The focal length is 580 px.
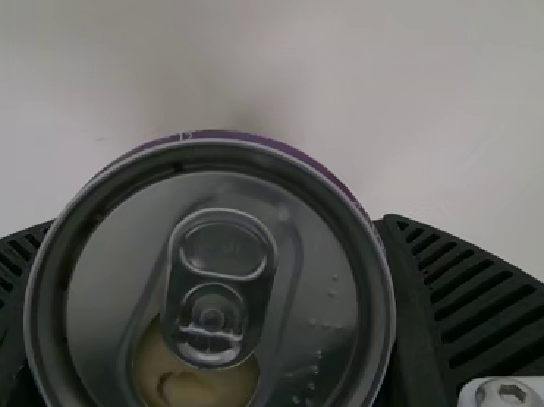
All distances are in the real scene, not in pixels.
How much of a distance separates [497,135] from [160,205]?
0.648 ft

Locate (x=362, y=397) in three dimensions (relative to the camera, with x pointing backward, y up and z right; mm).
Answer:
(-83, -28, 13)

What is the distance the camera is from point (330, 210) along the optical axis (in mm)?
84

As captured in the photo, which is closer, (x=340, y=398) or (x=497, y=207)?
(x=340, y=398)

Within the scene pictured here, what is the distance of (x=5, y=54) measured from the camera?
0.731 feet

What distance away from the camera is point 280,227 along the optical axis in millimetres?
83

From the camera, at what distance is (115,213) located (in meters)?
0.083

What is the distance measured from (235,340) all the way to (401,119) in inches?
6.99

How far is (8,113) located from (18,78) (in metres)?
0.014

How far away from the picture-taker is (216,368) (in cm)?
8.1

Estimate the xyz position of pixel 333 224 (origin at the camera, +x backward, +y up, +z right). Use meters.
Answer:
(-0.085, -0.003, 0.009)

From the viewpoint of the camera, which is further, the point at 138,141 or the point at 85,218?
the point at 138,141

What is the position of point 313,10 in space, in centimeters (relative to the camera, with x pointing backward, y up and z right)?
(-23.2, 7.8, 1.7)

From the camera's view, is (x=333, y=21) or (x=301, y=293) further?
(x=333, y=21)

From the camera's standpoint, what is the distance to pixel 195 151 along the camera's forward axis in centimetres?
8.2

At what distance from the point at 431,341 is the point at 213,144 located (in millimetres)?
42

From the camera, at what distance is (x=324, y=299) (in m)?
0.084

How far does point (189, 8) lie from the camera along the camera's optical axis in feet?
0.746

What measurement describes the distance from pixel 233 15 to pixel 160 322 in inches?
6.83

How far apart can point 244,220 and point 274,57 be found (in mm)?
162

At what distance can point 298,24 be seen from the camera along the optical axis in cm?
23.2
